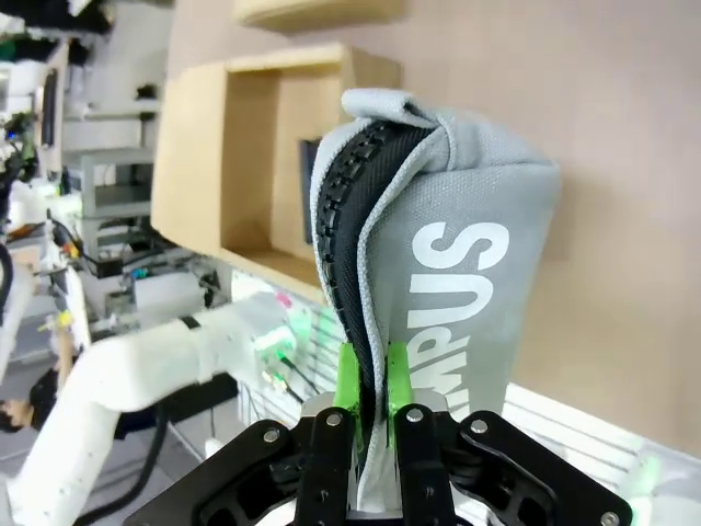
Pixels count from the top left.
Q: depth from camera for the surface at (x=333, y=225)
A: 11.2 cm
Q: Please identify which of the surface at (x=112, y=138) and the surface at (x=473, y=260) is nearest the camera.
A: the surface at (x=473, y=260)
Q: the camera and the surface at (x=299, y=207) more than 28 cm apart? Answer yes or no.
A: yes
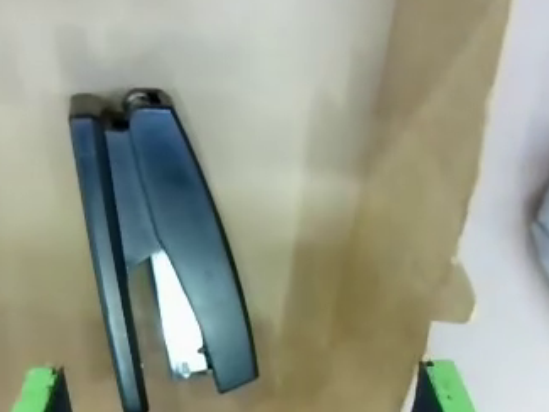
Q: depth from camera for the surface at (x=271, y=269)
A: 24.1 cm
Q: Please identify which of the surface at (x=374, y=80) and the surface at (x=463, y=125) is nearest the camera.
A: the surface at (x=463, y=125)
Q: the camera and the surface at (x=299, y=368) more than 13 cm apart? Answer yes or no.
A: yes
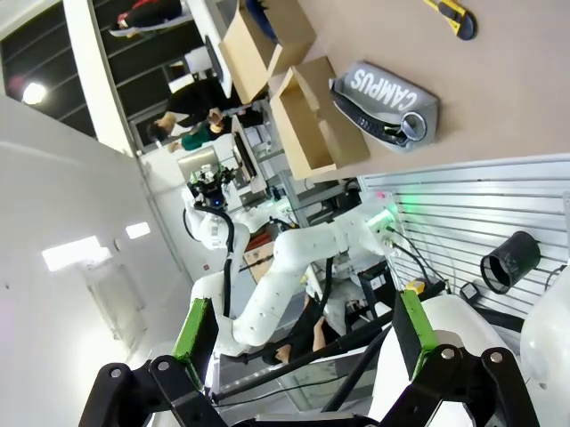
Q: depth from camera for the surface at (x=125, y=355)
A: 242.3 cm
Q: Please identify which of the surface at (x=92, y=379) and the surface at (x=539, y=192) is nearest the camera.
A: the surface at (x=539, y=192)
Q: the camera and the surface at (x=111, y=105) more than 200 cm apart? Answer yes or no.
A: yes
